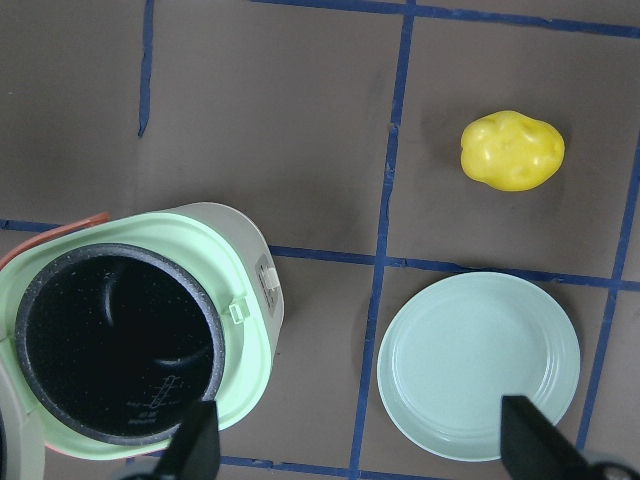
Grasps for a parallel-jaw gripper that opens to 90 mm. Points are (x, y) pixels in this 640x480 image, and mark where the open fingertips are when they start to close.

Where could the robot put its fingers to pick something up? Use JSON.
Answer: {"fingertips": [[485, 197], [525, 105]]}

